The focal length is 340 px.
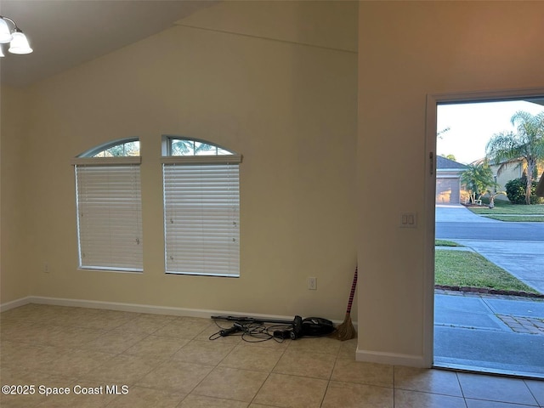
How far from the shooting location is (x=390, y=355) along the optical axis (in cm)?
268

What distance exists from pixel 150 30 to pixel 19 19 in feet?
3.73

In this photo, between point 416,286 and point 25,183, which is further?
point 25,183

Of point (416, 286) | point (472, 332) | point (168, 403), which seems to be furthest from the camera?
point (472, 332)

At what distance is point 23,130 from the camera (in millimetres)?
4129

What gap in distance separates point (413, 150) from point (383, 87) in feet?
1.71

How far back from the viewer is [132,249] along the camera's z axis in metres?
3.95

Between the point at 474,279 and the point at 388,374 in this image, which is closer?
the point at 388,374

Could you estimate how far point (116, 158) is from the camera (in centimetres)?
389

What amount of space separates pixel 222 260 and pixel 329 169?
1.49 meters

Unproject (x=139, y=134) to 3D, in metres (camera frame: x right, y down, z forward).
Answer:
(-1.47, -0.77, 3.82)

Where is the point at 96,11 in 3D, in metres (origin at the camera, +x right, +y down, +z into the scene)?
(-1.61, -1.76, 3.14)

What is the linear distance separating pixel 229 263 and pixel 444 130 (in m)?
2.39

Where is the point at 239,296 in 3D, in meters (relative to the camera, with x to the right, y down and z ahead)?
(-0.35, 0.97, 3.63)

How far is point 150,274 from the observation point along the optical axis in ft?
12.7

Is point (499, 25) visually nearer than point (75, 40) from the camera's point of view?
Yes

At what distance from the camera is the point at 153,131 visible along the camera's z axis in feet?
12.4

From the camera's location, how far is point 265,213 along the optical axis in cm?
352

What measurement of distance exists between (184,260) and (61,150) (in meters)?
2.01

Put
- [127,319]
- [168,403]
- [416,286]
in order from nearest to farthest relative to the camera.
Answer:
[168,403] < [416,286] < [127,319]

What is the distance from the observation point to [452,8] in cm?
245

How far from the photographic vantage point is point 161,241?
12.5 ft

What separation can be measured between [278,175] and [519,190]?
6.62 feet
